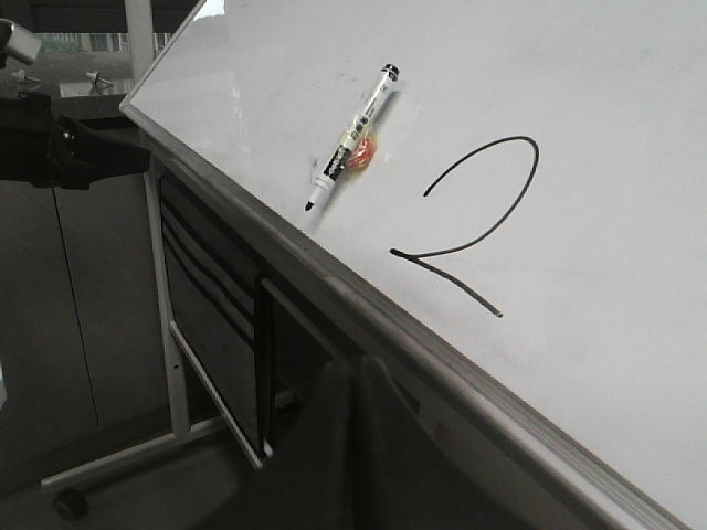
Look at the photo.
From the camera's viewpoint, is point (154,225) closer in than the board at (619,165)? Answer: No.
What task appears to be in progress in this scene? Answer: Writing on a whiteboard
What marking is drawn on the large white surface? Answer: A black handwritten numeral 2
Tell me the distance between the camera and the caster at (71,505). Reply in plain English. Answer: In this image, the depth of the caster at (71,505) is roughly 115.7 centimetres.
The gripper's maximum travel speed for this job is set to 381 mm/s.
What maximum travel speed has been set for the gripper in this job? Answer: The maximum travel speed is set to 381 mm/s.
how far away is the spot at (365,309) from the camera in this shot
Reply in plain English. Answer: The spot at (365,309) appears at a camera distance of 35.7 centimetres.
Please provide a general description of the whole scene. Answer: A tilted view shows a large whiteboard with a metal frame, bearing a handwritten number in black. A white marker with a black tip is positioned against the board, with something red and shiny next to it. Below and to the left are a metal stand with a wheel and a dark background area.
